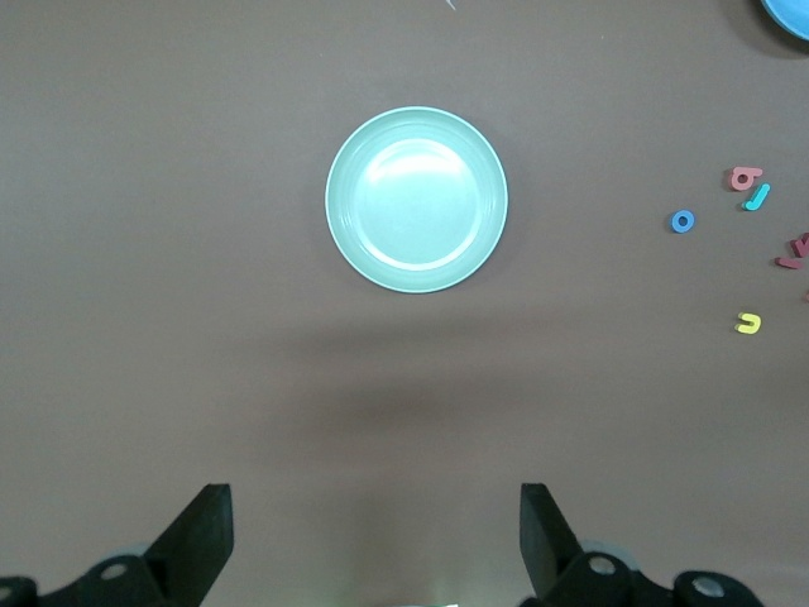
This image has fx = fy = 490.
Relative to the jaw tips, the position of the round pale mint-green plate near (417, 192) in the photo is higher.
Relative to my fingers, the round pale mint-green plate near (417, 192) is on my right.
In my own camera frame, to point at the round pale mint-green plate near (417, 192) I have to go up.
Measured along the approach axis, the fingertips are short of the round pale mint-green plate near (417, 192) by 0.401 m.
